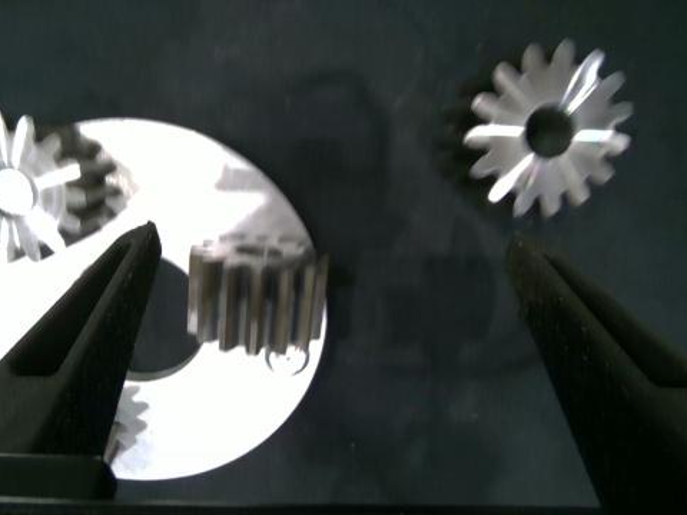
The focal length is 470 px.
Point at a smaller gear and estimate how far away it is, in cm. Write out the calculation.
Position in the image: (258, 276)
Endpoints: (189, 292), (324, 298)
Apparent size = sqrt((324 - 189)**2 + (298 - 292)**2) = 135 px
Physical size ~ 3.8 cm
Depth = focal length * physical size / apparent size = 470 * 3.8 / 135 = 13.2 cm
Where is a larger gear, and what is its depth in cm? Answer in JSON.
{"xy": [554, 100], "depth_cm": 13.5}
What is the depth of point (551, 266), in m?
0.107
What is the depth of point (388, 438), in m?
0.194
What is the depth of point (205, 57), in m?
0.155
